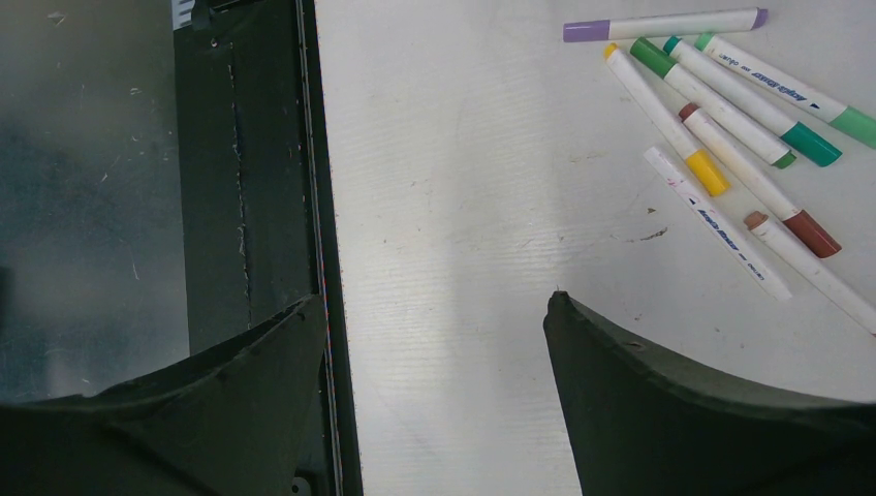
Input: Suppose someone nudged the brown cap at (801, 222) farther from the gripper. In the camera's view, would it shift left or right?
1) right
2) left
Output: 1)
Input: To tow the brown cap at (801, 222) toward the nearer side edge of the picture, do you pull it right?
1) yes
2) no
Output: 1)
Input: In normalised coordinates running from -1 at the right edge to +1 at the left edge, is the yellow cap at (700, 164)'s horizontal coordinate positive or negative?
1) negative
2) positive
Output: 1)
